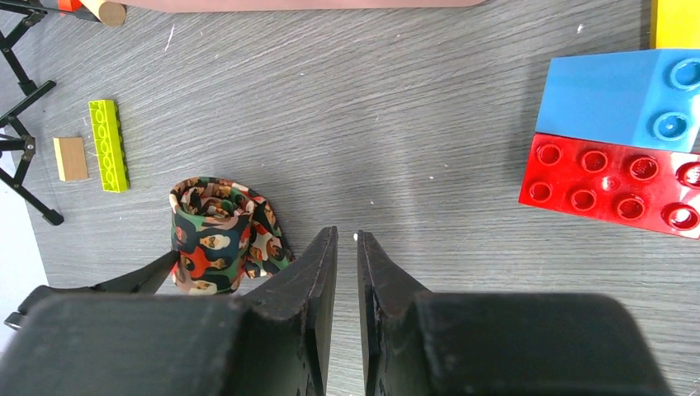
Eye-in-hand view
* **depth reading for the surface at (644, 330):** 17.8 cm
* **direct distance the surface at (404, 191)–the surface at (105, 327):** 20.5 cm
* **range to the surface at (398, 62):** 21.5 cm
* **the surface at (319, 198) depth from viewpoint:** 26.4 cm
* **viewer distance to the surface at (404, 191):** 22.9 cm
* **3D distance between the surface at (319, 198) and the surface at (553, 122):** 16.1 cm
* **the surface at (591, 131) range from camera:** 13.5 cm
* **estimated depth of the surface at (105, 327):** 3.3 cm
